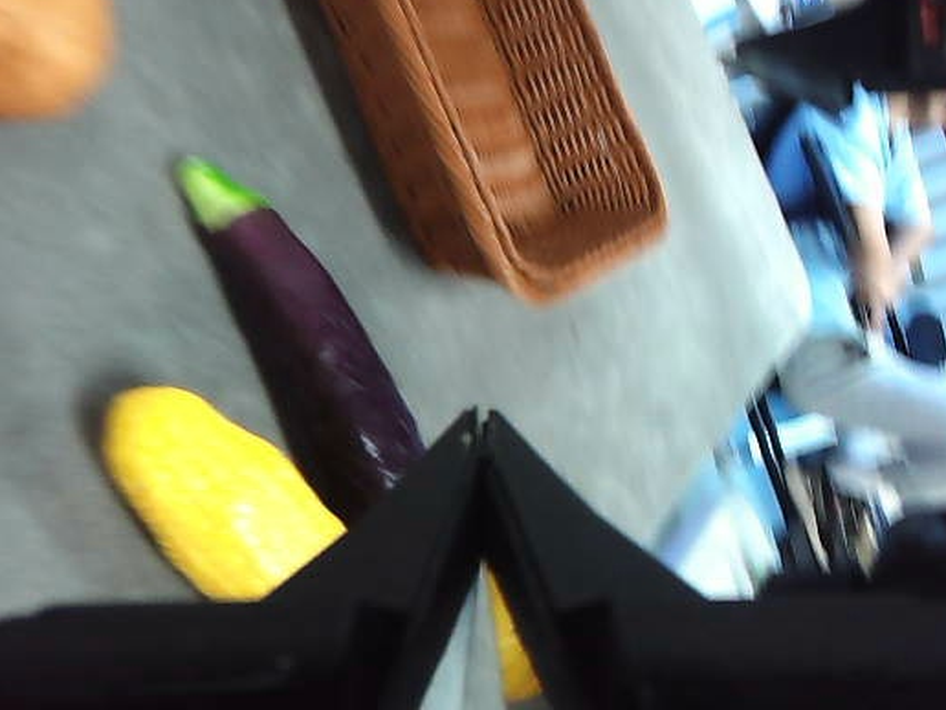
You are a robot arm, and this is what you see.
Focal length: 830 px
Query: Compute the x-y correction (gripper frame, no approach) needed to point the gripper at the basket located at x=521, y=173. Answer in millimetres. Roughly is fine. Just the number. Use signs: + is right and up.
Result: 24, -42
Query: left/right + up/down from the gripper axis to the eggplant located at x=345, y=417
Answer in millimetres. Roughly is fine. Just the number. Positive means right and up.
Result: -46, -75
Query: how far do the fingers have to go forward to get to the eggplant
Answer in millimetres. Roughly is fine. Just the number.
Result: 134
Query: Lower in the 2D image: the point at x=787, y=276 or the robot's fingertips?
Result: the robot's fingertips
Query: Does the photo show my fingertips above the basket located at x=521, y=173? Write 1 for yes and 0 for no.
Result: 0
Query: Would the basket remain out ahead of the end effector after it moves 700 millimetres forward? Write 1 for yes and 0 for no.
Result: 0
